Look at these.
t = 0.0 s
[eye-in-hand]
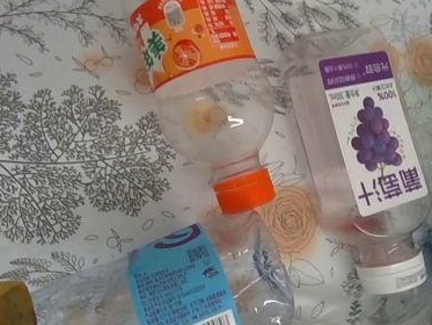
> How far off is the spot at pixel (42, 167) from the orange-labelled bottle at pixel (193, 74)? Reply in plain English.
About 9.3 centimetres apart.
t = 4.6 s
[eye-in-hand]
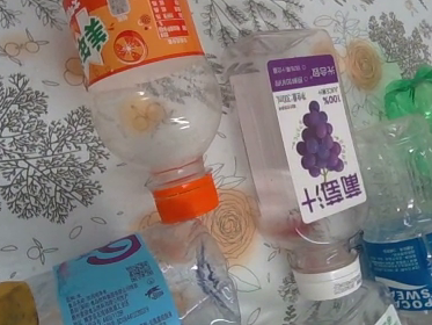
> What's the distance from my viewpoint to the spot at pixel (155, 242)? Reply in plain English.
19.7 centimetres.
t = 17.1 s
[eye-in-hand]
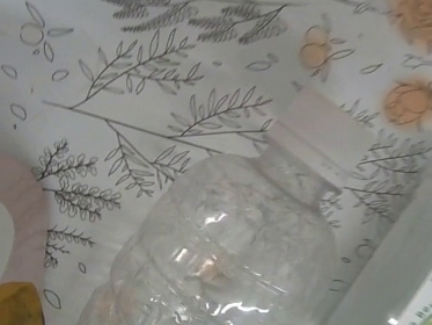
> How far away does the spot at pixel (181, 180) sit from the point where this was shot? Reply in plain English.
Depth: 17.6 centimetres.
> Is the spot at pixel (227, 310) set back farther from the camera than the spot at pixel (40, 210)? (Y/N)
N.
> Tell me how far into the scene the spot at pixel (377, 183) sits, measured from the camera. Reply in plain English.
The camera is 18.8 centimetres from the spot at pixel (377, 183).
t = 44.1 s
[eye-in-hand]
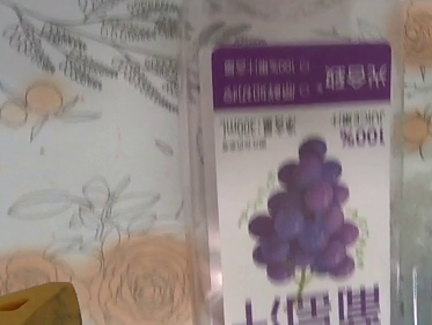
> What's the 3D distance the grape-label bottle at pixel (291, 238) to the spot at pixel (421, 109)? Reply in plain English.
Around 8.5 centimetres.
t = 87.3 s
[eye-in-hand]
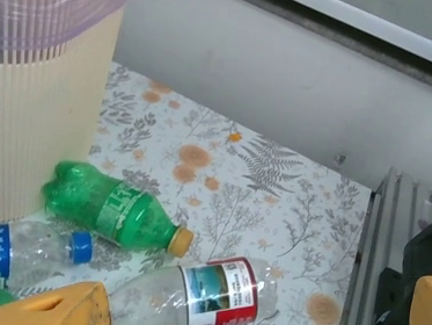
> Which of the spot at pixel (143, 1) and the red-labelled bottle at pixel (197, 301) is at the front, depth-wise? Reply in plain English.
Pretty sure it's the red-labelled bottle at pixel (197, 301).
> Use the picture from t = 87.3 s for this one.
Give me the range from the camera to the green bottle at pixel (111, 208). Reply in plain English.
46.9 centimetres from the camera.
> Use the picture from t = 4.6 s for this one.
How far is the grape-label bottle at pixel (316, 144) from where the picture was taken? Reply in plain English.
26.2 centimetres from the camera.
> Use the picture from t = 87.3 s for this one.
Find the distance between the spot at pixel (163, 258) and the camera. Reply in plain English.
Approximately 50.7 centimetres.
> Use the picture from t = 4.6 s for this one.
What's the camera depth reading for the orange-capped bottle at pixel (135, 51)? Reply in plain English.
Depth: 19.5 centimetres.
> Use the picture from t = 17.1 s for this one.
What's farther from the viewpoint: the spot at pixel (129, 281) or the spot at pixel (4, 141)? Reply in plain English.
The spot at pixel (4, 141) is deeper.
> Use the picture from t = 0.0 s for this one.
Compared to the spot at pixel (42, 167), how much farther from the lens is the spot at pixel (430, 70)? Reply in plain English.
Looks like 9.8 centimetres.
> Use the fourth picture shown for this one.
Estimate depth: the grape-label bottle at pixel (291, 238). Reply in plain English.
Its depth is about 13.3 centimetres.
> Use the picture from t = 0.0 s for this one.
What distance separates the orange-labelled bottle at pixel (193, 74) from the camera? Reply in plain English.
It's 21.7 centimetres away.
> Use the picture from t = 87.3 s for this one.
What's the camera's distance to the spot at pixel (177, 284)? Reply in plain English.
Maybe 41.5 centimetres.
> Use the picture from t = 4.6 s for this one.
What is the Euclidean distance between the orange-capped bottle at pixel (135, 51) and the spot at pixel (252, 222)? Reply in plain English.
Around 13.5 centimetres, point to point.
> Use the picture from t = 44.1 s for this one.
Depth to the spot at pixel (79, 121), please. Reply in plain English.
The camera is 15.9 centimetres from the spot at pixel (79, 121).
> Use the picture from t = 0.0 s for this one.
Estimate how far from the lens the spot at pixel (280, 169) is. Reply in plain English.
The depth is 28.7 centimetres.
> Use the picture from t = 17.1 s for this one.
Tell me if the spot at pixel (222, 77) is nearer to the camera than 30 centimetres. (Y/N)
Y.
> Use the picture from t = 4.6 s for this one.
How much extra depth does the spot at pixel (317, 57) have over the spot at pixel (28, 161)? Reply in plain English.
By about 4.2 centimetres.
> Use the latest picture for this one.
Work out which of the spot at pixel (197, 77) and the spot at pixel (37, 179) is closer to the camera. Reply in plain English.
The spot at pixel (37, 179).
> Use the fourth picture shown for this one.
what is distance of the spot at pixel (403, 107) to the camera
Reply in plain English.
17.4 centimetres or so.
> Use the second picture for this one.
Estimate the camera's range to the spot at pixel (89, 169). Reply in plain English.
The depth is 23.7 centimetres.
